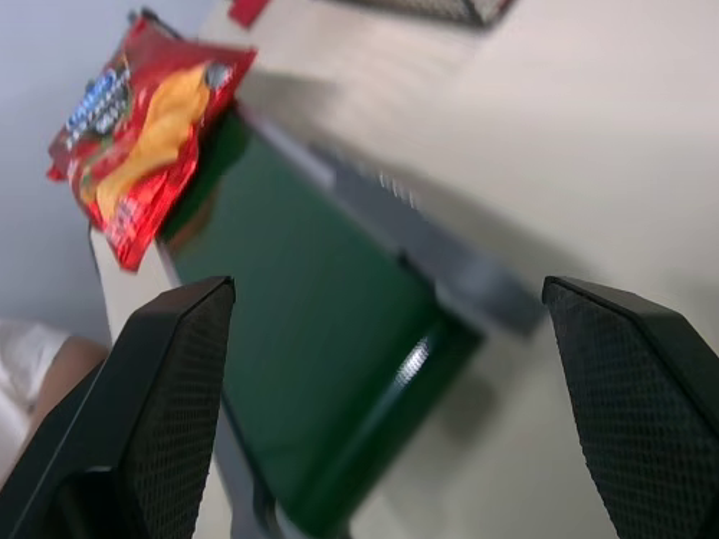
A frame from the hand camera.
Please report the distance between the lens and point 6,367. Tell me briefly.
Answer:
The distance between the lens and point 6,367 is 76.3 cm.
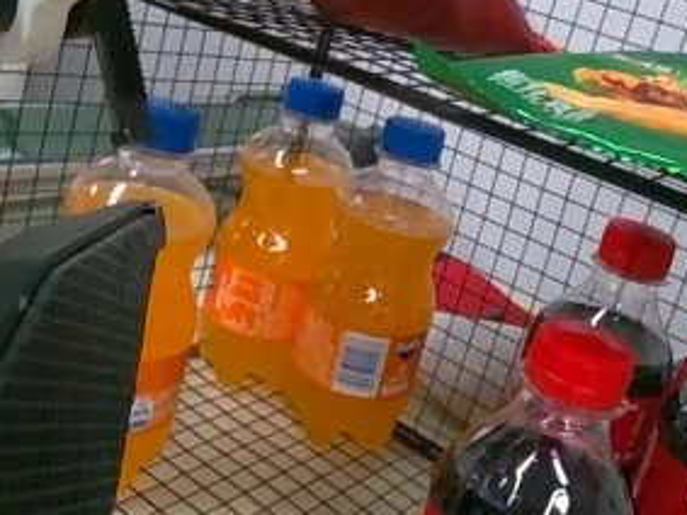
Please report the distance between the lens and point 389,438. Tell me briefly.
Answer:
The distance between the lens and point 389,438 is 49.2 cm.
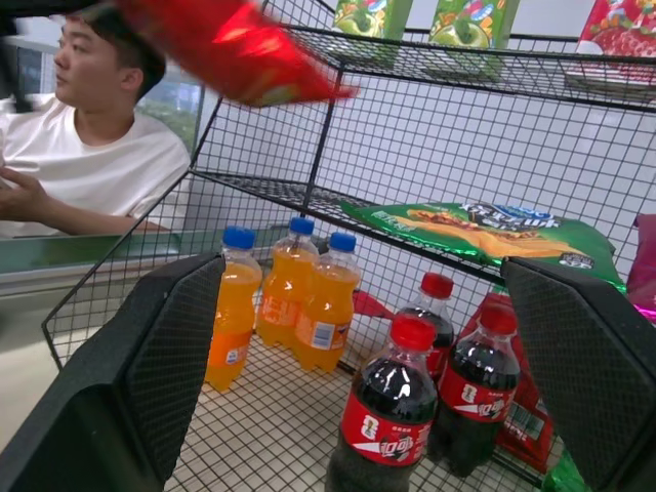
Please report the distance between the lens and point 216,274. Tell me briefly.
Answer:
The distance between the lens and point 216,274 is 9.6 cm.
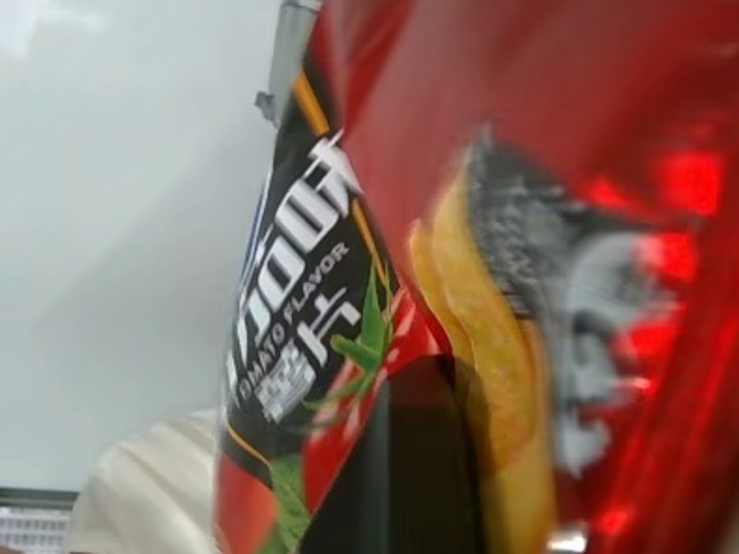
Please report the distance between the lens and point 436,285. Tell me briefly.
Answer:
The distance between the lens and point 436,285 is 8.8 cm.
